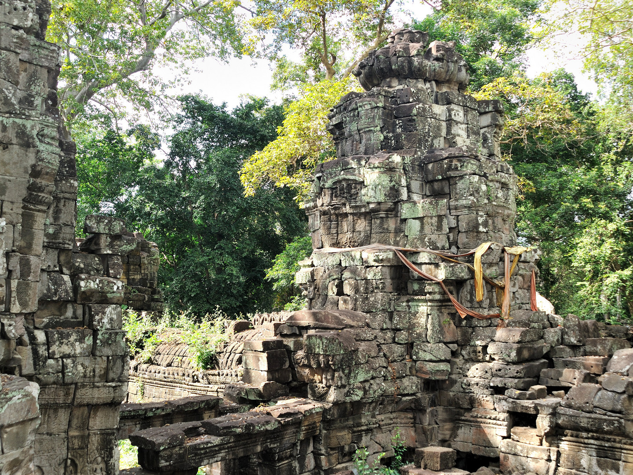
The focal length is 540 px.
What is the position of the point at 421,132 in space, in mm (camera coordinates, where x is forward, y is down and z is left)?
(9092, -1772, -1773)

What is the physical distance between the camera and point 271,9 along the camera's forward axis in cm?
1856

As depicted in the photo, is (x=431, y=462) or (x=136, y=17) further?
(x=136, y=17)

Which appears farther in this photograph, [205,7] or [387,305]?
[205,7]

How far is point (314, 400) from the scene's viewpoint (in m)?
7.19

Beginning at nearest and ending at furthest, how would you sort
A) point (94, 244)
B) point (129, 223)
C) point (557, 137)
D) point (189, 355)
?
point (94, 244), point (189, 355), point (557, 137), point (129, 223)

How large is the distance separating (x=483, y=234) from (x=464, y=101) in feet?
8.78

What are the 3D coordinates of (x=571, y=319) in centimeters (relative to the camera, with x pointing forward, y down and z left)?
(824, 125, -390)

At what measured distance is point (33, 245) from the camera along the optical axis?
4.96 m

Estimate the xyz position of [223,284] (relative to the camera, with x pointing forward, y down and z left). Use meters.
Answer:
(18.77, 1.63, 3.19)

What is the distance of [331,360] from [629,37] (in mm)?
10464

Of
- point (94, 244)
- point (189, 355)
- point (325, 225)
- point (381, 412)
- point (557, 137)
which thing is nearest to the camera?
point (94, 244)

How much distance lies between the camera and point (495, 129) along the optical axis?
32.4 feet

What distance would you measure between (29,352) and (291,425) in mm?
3089

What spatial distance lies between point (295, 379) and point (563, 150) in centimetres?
1333

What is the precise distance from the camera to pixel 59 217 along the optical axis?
5468 mm

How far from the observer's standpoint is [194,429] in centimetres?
594

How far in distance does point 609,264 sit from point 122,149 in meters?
17.0

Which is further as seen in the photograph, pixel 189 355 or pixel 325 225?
pixel 189 355

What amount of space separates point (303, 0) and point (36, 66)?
44.6 ft

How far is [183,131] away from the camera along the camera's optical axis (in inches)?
829

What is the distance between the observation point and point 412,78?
947 centimetres

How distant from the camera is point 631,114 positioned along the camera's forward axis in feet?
42.9
